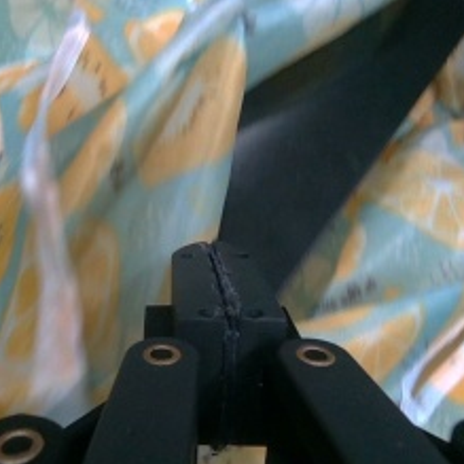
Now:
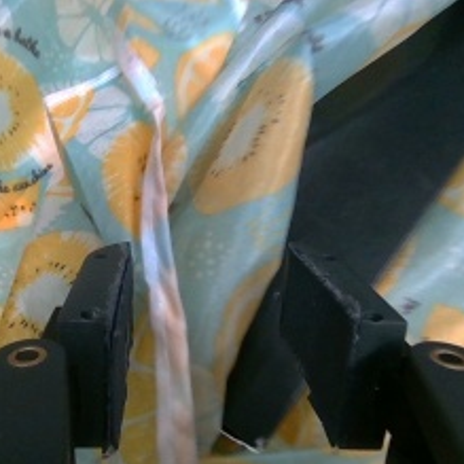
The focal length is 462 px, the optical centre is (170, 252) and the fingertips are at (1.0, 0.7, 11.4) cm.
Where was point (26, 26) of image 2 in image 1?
out of view
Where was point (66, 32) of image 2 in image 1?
[19, 24]
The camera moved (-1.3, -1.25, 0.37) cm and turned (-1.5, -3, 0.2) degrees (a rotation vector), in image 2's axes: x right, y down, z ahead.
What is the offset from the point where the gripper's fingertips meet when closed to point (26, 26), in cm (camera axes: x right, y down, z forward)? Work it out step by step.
In image 1: out of view, so can't triangulate
Depth by eye ≈ 19.3 cm
Right of the camera = (x − centre x) × depth / focal length = (26 − 170) × 19.3 / 462 = -6.0 cm
Down from the camera = (y − centre y) × depth / focal length = (26 − 252) × 19.3 / 462 = -9.4 cm
From the fingertips = (right, down, depth) − fingertips = (-6.0, -9.4, 19.3) − (1.0, 0.7, 11.4) = (-7.0, -10.1, 7.9) cm
Is that point where the fingertips would close? no
